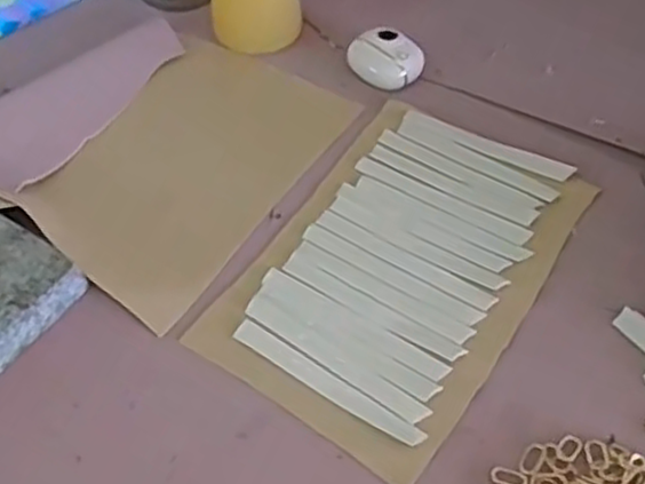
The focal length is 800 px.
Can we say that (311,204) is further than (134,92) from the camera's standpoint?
No

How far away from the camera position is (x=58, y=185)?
50.1 centimetres

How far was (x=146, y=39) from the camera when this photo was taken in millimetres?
591

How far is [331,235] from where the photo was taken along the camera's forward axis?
0.487 metres

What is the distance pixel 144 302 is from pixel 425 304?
15.9 centimetres

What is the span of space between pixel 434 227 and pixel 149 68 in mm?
240

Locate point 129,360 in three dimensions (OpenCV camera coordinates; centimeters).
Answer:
(-10.3, 6.4, 43.3)

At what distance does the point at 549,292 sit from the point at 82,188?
288 millimetres

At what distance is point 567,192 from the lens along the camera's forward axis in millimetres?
502

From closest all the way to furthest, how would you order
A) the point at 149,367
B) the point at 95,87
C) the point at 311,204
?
the point at 149,367 < the point at 311,204 < the point at 95,87

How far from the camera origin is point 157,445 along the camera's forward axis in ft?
1.312

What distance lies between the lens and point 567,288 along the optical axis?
0.458 meters

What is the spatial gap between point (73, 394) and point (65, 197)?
13.0 cm

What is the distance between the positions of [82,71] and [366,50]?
0.200 meters

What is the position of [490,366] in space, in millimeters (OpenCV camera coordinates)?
(89, 67, 428)

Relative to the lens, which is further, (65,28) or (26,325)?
(65,28)

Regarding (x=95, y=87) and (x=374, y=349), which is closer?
(x=374, y=349)

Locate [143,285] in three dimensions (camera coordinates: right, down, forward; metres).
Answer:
(-0.102, 0.025, 0.460)

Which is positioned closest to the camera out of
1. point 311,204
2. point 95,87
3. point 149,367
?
point 149,367

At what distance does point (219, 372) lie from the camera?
0.428 metres

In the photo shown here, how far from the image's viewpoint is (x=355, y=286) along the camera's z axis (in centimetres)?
46.7

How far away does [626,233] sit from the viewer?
0.484 m

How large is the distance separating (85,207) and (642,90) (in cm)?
43.8
